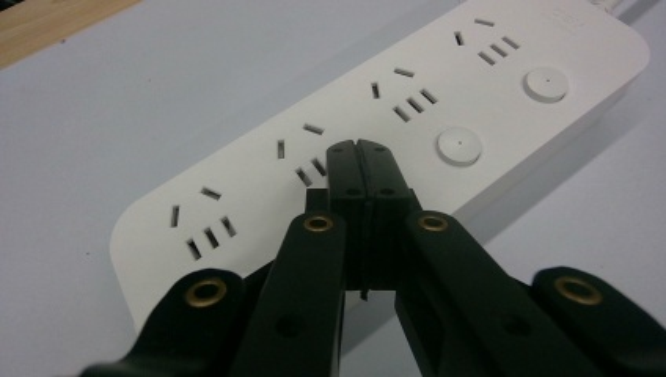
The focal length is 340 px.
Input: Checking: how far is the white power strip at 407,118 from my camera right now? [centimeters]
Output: 12.2 cm
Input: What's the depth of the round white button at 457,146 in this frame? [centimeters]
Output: 11.4 cm
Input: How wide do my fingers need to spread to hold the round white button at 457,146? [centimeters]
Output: 1.5 cm
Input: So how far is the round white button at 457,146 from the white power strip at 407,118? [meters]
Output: 0.021 m
